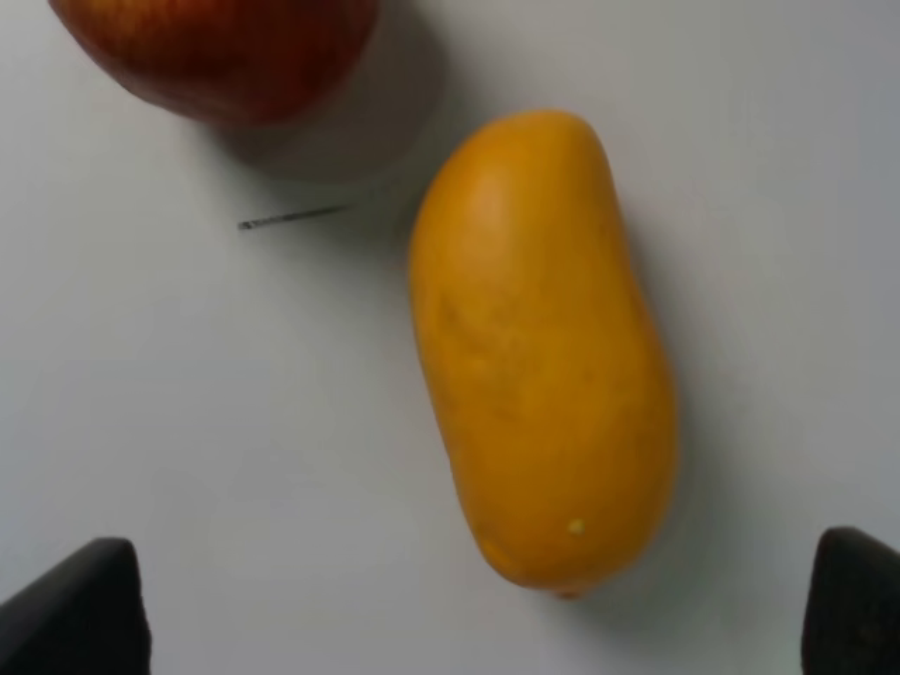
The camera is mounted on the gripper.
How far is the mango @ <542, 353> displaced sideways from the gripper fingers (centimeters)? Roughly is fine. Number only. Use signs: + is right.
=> +2
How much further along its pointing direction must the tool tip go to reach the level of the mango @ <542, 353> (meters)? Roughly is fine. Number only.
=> 0.09
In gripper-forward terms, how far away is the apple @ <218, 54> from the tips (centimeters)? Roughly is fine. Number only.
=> 11
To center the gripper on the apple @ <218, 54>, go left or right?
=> left
